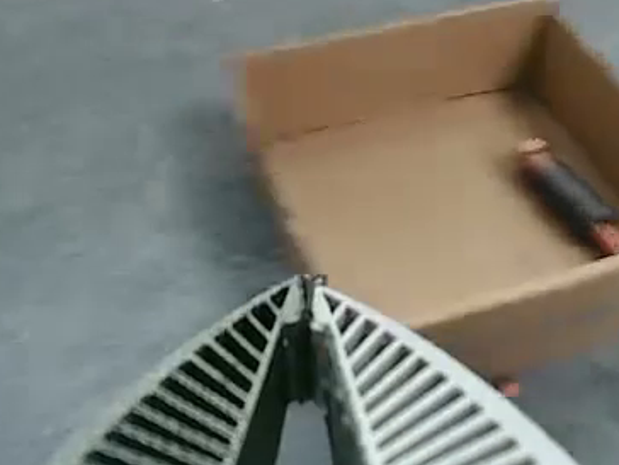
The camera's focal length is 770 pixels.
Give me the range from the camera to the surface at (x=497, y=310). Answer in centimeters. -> 24.2
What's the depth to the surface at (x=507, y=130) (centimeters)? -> 36.4
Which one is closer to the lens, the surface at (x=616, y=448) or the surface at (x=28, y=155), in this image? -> surface at (x=616, y=448)
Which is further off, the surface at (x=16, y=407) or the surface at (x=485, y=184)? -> surface at (x=485, y=184)
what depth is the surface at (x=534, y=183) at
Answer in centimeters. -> 33.1
